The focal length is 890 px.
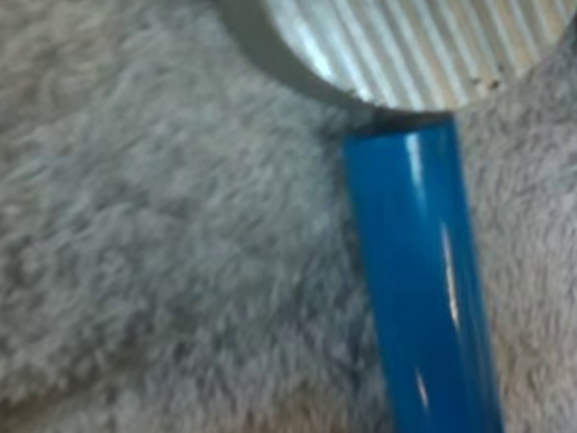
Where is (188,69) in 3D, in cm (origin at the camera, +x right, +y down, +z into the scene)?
(-1.5, -2.2, 13.7)

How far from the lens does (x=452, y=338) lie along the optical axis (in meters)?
0.137

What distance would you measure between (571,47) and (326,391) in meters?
0.072

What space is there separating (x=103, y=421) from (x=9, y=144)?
4.5 centimetres

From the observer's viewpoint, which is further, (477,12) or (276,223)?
(276,223)

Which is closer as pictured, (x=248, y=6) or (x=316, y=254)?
(x=248, y=6)

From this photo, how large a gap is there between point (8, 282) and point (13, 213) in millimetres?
10

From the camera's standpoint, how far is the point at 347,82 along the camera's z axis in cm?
11.6

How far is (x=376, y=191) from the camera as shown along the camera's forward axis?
0.133 meters

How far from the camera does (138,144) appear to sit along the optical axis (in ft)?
0.447

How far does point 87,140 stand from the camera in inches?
5.28

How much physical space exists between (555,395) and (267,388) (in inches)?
2.17

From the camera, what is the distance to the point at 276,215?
0.143m

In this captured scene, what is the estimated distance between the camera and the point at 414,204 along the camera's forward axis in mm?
133

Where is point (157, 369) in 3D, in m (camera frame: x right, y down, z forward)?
(-0.021, 0.024, 0.142)

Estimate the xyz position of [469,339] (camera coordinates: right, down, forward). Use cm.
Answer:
(2.8, 1.9, 13.7)

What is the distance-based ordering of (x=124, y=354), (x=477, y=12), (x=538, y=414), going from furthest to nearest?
1. (x=538, y=414)
2. (x=124, y=354)
3. (x=477, y=12)

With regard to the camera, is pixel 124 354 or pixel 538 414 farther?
pixel 538 414

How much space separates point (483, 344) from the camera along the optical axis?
13.9cm

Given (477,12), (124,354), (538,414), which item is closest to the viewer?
(477,12)

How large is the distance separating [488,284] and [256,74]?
5.5cm

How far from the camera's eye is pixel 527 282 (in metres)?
0.158

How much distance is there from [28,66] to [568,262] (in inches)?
3.80
